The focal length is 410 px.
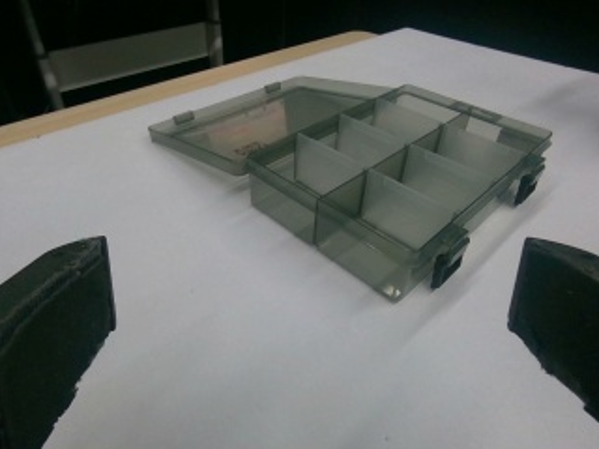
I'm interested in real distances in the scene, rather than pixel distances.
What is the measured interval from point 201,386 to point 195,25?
2217 millimetres

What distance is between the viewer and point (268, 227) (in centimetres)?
28.4

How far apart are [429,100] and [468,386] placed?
26.0 cm

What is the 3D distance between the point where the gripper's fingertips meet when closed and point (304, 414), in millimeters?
109

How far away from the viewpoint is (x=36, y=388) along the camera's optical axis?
59 millimetres

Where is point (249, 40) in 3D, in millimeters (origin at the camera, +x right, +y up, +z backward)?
(-254, 937, -2048)

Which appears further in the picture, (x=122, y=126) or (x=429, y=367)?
(x=122, y=126)

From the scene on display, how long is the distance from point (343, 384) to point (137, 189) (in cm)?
21.4

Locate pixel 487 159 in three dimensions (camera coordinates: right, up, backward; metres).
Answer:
(0.139, 0.048, -0.310)

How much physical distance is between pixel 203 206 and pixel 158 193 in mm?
40

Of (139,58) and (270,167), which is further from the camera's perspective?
(139,58)

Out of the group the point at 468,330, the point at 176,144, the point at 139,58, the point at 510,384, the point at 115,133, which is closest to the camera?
the point at 510,384

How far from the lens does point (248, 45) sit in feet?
6.844

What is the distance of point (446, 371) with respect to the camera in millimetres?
208

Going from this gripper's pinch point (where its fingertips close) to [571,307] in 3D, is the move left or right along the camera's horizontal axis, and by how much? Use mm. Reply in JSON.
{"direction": "right", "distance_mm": 47}

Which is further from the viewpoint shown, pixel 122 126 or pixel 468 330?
pixel 122 126

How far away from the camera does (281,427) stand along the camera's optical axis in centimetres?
18.2

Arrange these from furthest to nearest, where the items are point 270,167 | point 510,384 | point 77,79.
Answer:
point 77,79
point 270,167
point 510,384

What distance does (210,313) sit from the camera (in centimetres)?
22.6

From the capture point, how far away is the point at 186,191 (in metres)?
0.313

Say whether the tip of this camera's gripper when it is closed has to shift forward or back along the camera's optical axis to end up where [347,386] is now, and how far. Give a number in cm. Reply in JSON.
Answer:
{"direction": "forward", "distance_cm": 8.5}

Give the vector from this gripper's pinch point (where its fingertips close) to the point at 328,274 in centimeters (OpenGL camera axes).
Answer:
(1.5, -2.3, -14.0)

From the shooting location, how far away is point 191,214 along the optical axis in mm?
292

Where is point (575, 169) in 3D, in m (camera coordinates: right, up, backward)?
(0.238, 0.048, -0.363)

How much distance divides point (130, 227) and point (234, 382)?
0.142m

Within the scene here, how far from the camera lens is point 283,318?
0.226 meters
